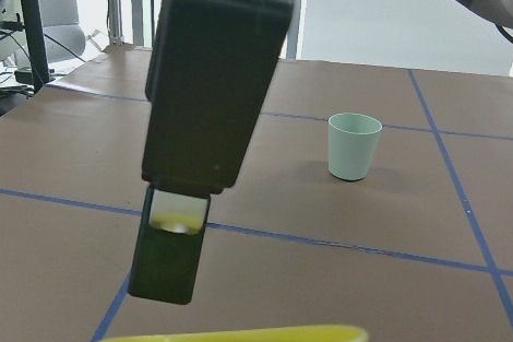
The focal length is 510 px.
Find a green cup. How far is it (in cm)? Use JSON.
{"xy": [353, 132], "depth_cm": 79.2}
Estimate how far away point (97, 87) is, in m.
1.127
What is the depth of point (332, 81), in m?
1.192
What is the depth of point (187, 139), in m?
0.177
